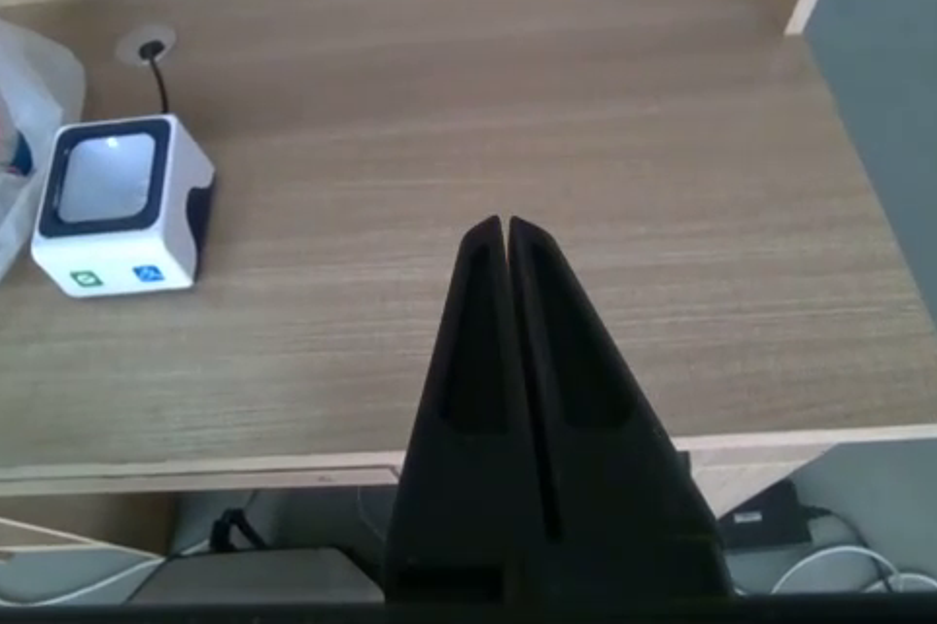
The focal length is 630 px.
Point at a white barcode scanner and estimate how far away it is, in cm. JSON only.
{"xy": [129, 183], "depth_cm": 43.3}
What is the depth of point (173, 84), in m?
0.569
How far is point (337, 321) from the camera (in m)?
0.431
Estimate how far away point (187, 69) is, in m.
0.579
